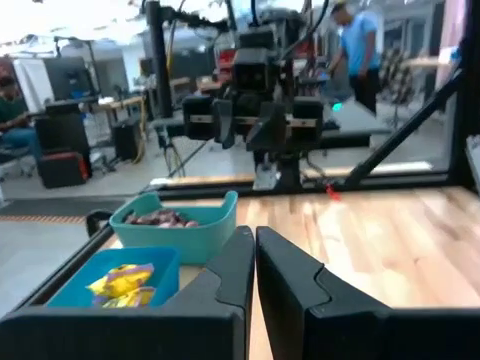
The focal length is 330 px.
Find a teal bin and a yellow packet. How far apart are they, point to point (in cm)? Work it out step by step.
Teal bin: at (198, 241), depth ~ 48.9 cm
Yellow packet: at (127, 276), depth ~ 41.3 cm
Gap in the image plane ~ 9.0 cm
Depth gap = 48.9 - 41.3 = 7.6 cm
Straight-line distance = sqrt(gap in the image plane**2 + depth gap**2) = sqrt(9.0**2 + 7.6**2) = 11.8 cm
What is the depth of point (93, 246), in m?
0.601
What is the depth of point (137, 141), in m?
4.632
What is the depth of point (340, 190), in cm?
72.7
